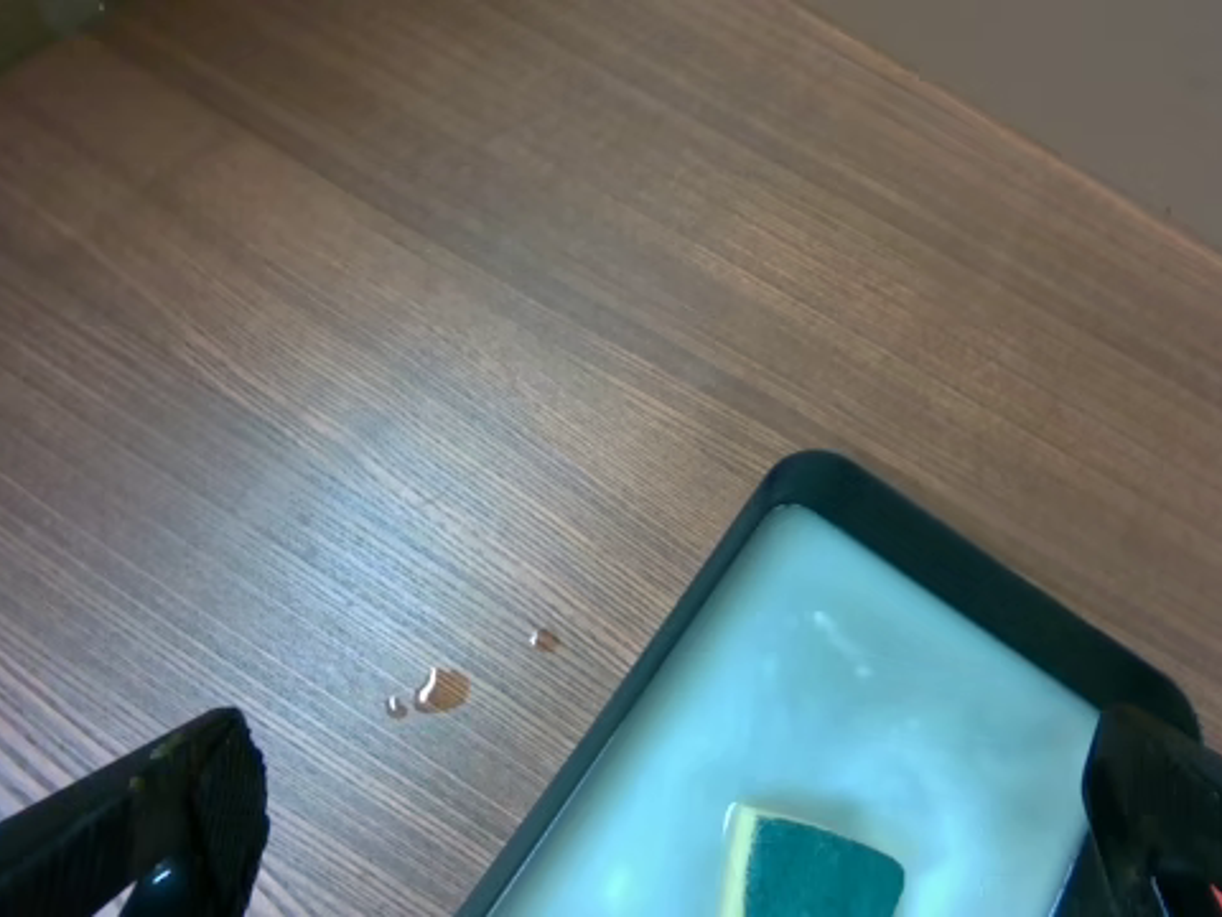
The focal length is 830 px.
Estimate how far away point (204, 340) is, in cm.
34.8
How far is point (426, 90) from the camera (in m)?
0.42
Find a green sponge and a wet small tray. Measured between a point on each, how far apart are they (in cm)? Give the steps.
Green sponge: at (803, 874), depth ≈ 26.9 cm
Wet small tray: at (869, 689), depth ≈ 32.5 cm
Offset in the image plane ≈ 5.7 cm
Depth offset = 32.5 - 26.9 = 5.6 cm
Total distance = √(offset in the image plane² + depth offset²) = √(5.7² + 5.6²) = 8.0 cm
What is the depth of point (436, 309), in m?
0.37
